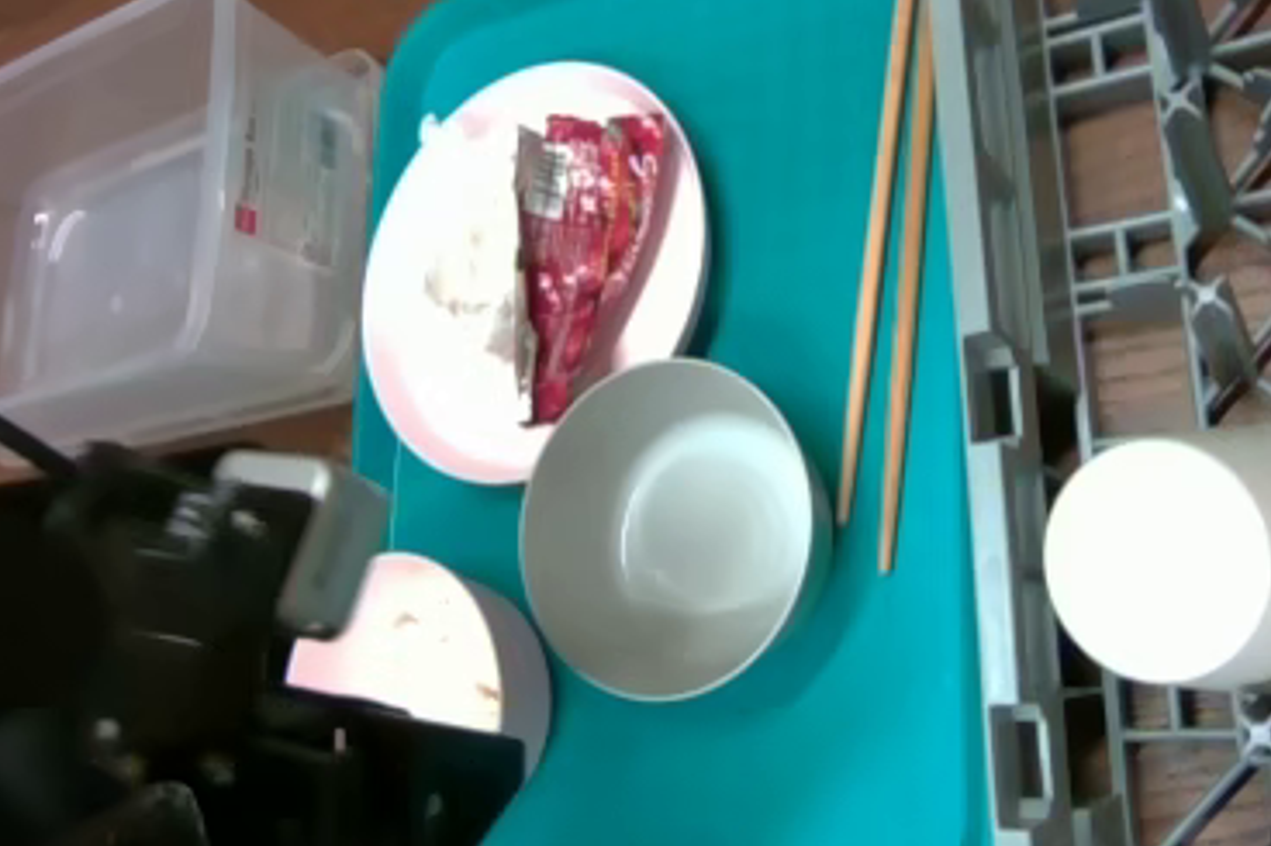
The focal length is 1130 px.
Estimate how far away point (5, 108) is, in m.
0.60
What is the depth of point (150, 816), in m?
0.09
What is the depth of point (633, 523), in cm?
44.5
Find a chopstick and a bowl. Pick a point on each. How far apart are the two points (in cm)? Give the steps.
Chopstick: at (858, 371), depth: about 41.0 cm
Bowl: at (675, 533), depth: about 43.8 cm
Gap in the image plane: about 9.2 cm
Depth gap = 43.8 - 41.0 = 2.8 cm
Distance = sqrt(gap in the image plane^2 + depth gap^2) = sqrt(9.2^2 + 2.8^2) = 9.6 cm
